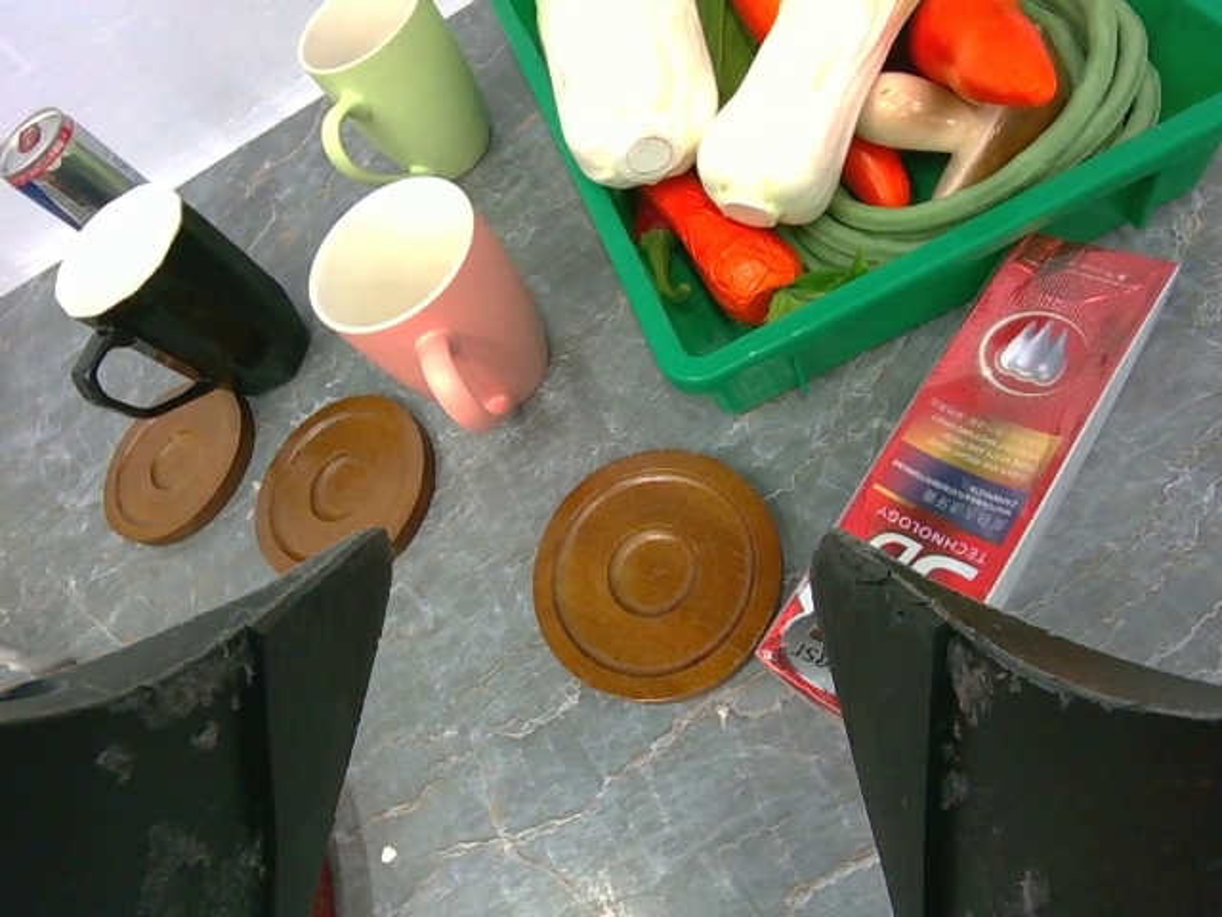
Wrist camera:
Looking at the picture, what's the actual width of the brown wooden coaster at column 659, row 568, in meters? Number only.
0.108
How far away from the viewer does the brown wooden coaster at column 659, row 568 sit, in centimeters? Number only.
32.0
